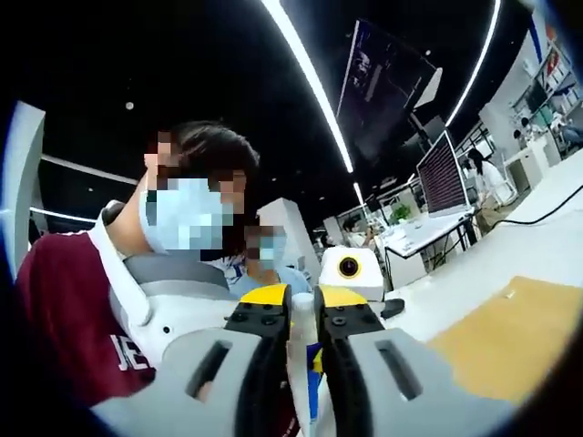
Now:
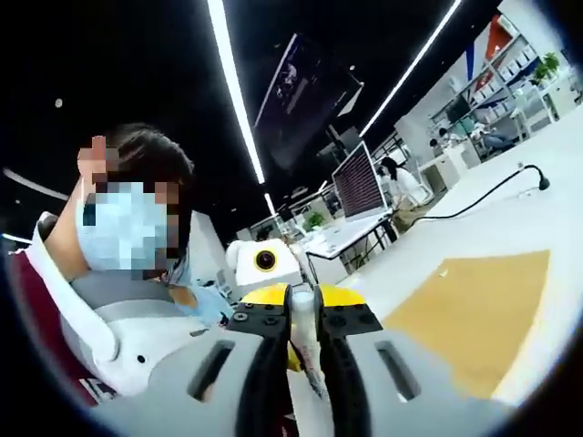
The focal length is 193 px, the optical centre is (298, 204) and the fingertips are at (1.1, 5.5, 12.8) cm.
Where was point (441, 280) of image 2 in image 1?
[506, 302]
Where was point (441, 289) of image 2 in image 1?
[505, 312]
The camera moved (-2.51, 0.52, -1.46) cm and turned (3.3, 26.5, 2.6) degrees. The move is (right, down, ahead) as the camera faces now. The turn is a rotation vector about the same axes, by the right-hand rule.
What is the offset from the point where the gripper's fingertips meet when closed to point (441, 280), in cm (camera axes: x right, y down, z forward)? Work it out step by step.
In image 1: (506, 302)
Lens distortion: too large to triangulate
Depth ≈ 22.8 cm
Right of the camera ≈ 22.8 cm
Down from the camera ≈ 12.2 cm
From the fingertips = (right, down, depth) - fingertips = (22.8, 12.2, 22.8) - (1.1, 5.5, 12.8) = (21.7, 6.7, 10.0) cm
Would the fingertips close on that exact spot? no
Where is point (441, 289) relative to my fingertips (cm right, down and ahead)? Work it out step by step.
In image 1: (505, 312)
Lens distortion: too large to triangulate
Depth ≈ 20.8 cm
Right of the camera ≈ 21.3 cm
Down from the camera ≈ 12.8 cm
From the fingertips = (right, down, depth) - fingertips = (21.3, 12.8, 20.8) - (1.1, 5.5, 12.8) = (20.2, 7.3, 8.0) cm
Would the fingertips close on that exact spot? no
